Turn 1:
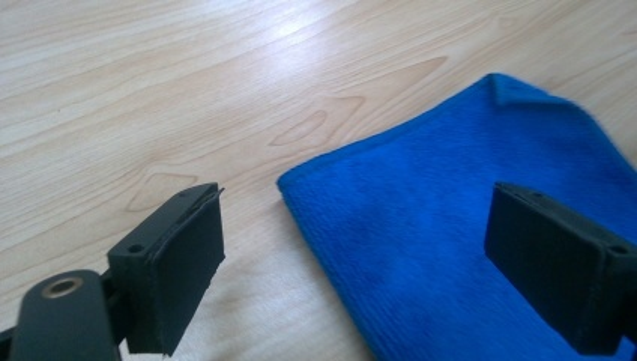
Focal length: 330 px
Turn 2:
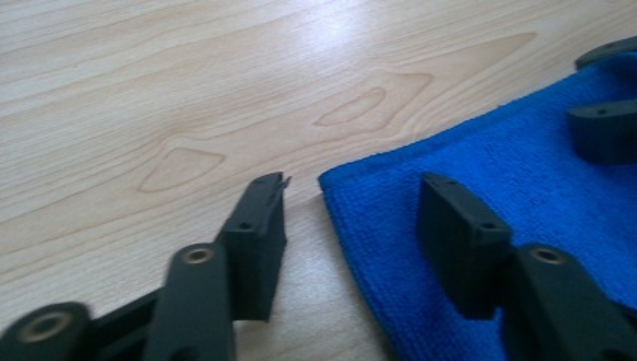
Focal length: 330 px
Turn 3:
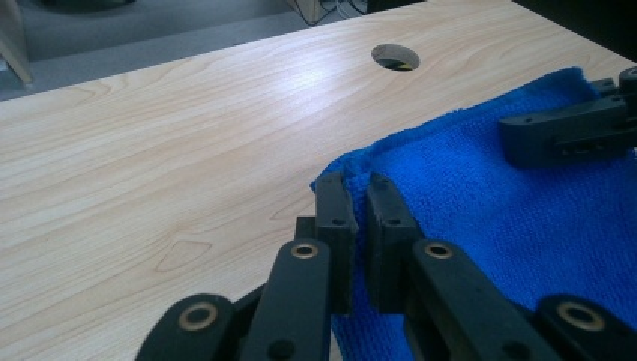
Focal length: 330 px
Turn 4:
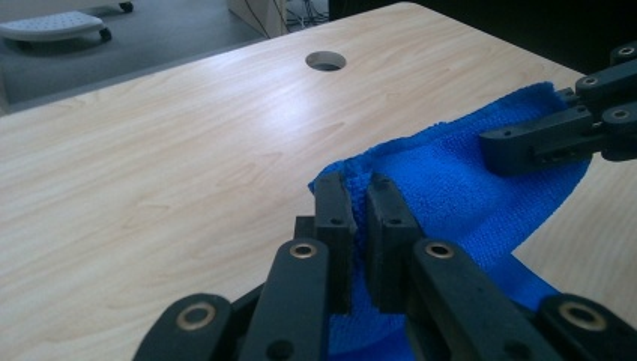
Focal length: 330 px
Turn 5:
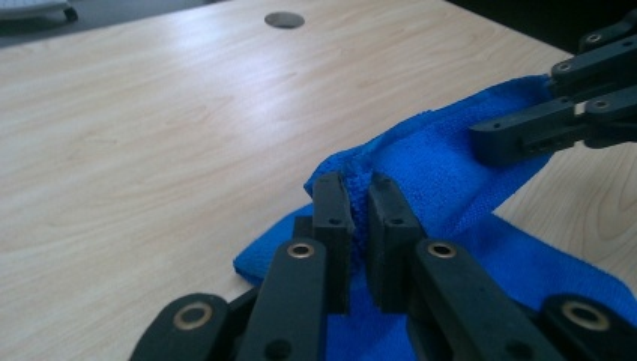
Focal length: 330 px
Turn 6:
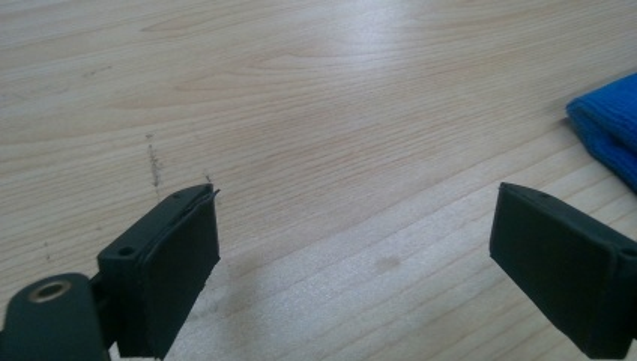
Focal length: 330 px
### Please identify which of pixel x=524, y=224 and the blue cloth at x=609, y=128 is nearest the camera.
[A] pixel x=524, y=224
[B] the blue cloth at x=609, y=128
[A] pixel x=524, y=224

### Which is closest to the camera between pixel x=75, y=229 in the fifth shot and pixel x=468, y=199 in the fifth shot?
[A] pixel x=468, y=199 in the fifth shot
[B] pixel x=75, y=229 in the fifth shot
[A] pixel x=468, y=199 in the fifth shot

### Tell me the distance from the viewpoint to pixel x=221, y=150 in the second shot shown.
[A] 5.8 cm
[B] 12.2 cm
[B] 12.2 cm

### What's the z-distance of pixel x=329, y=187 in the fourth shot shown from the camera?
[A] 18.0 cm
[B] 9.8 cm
[B] 9.8 cm

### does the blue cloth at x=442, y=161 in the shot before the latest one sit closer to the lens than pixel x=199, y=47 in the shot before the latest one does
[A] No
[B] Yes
[B] Yes

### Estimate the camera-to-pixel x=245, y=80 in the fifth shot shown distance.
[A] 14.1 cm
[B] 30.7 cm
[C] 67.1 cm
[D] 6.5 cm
[B] 30.7 cm

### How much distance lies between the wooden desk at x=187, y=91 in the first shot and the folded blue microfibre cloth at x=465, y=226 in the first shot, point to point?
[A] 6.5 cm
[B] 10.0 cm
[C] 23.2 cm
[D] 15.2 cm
[D] 15.2 cm

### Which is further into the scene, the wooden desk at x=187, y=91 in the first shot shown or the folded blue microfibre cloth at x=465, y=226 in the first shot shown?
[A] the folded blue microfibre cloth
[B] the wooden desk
[B] the wooden desk

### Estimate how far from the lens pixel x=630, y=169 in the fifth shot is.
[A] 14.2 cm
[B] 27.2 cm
[B] 27.2 cm

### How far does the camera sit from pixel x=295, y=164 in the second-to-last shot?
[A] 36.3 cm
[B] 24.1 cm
[B] 24.1 cm

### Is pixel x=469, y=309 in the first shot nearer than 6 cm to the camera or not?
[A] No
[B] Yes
[A] No

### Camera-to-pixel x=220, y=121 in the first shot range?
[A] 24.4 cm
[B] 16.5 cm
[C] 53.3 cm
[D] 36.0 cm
[B] 16.5 cm

